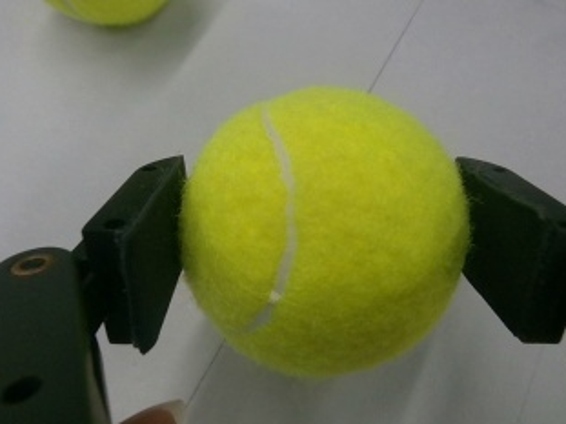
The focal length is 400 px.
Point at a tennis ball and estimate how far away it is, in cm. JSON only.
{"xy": [326, 228], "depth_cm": 7.7}
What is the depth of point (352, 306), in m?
0.077
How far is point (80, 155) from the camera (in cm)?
14.7
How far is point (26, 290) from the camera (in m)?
0.066
